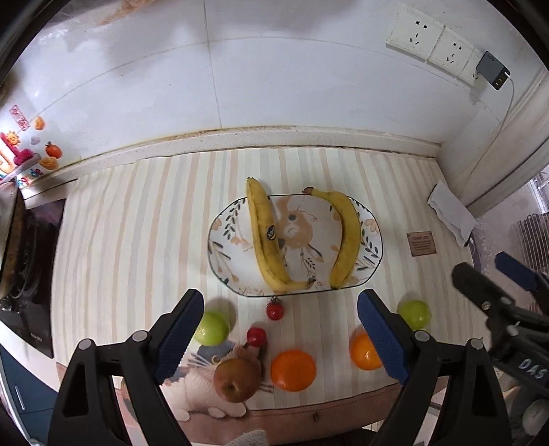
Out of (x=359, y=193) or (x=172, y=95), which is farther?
(x=359, y=193)

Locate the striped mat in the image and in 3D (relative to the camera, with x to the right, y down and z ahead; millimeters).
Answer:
[136,221], at (-263, -6, 355)

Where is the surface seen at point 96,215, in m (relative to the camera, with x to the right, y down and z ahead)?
(-0.388, -0.022, 0.355)

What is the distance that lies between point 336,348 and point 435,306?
22.1cm

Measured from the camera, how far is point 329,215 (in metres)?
0.366

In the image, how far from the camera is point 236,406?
240 millimetres

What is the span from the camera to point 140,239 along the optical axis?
1.122 feet

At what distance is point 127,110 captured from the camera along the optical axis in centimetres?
29.6

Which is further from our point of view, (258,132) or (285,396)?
(258,132)

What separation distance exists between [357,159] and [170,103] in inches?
15.48

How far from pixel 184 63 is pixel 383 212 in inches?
17.29

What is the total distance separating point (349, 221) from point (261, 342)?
0.742ft

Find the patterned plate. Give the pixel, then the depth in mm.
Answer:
(221, 252), 325 mm

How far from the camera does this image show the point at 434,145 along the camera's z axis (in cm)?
43.4

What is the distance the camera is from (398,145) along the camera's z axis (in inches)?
17.27

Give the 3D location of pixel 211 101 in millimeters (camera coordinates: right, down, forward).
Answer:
(-112, -215, 327)

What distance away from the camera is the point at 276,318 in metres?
0.288

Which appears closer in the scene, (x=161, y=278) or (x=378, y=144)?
(x=161, y=278)

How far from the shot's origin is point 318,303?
1.028 ft
